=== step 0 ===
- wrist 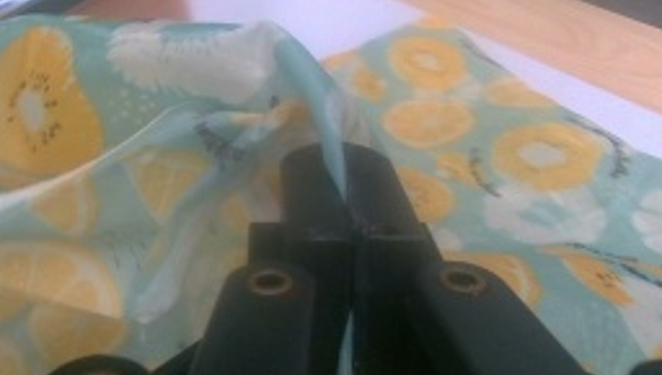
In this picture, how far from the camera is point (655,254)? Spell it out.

Two hundred forty-seven millimetres.

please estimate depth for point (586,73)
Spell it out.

Three hundred seventy-nine millimetres.

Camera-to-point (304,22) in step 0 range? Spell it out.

Four hundred eleven millimetres.

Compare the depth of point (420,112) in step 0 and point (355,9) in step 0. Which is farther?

Point (355,9) in step 0.

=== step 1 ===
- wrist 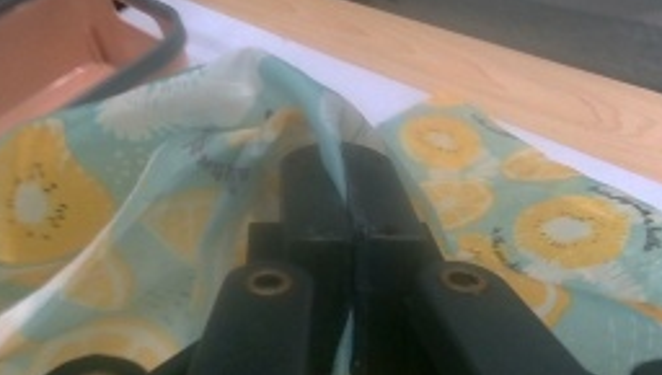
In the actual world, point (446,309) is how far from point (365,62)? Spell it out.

Four hundred nineteen millimetres.

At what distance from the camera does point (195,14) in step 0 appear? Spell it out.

Four hundred twenty-five millimetres.

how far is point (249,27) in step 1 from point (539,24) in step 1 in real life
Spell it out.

One thousand two hundred nine millimetres.

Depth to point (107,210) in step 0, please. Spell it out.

One hundred fifty-seven millimetres.

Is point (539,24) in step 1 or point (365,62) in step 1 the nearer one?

Point (365,62) in step 1.

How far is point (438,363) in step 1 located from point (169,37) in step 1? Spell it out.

Three hundred twenty-two millimetres.

